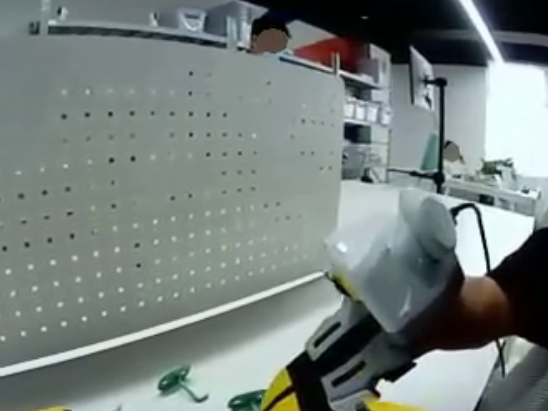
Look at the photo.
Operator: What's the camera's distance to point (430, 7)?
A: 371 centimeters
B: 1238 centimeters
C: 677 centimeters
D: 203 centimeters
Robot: A
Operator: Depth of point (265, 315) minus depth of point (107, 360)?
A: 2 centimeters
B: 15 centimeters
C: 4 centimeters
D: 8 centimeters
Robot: B
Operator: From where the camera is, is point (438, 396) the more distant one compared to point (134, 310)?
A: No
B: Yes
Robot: A
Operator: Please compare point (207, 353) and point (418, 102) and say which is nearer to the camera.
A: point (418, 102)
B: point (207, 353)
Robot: B
